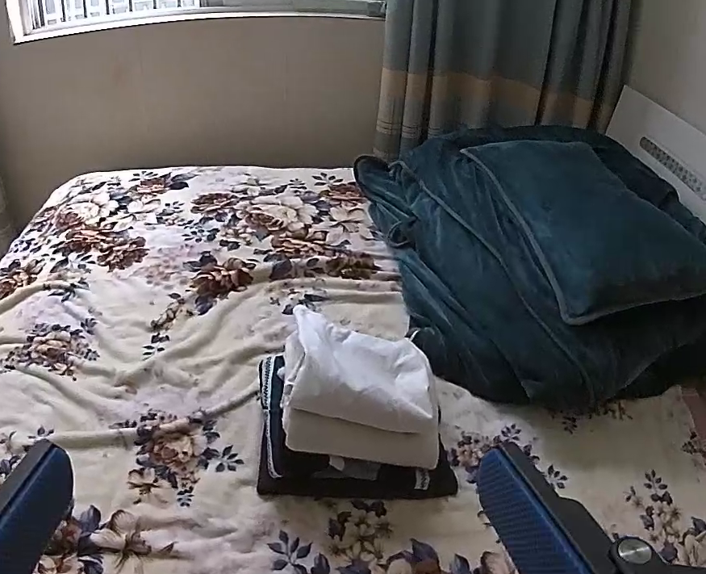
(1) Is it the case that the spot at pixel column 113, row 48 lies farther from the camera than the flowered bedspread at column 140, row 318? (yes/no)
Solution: Yes.
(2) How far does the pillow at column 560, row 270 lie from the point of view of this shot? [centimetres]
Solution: It's 77.0 centimetres away.
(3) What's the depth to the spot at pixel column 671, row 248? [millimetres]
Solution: Close to 724 millimetres.
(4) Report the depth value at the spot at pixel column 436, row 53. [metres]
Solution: It's about 1.372 metres away.
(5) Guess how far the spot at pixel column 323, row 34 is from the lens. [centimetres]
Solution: About 137.7 centimetres from the camera.
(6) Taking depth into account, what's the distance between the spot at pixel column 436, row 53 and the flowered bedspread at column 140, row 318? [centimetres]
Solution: Around 112.8 centimetres, point to point.
